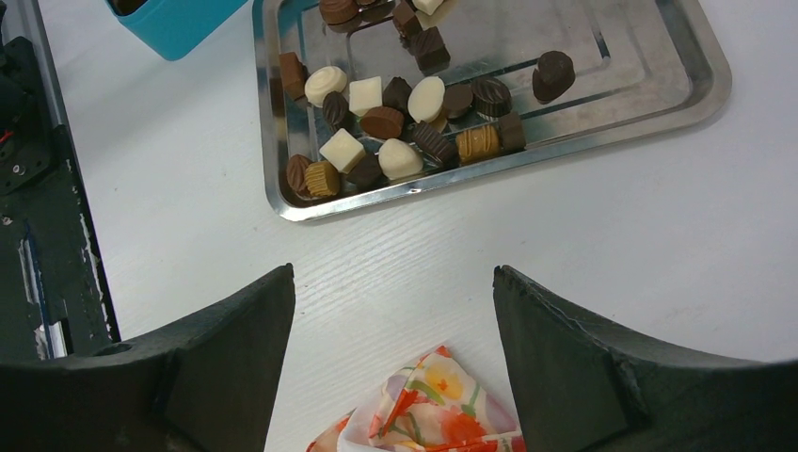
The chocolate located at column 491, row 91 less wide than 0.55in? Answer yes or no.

No

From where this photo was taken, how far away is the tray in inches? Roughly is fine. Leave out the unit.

11

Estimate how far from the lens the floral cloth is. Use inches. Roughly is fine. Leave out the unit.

10

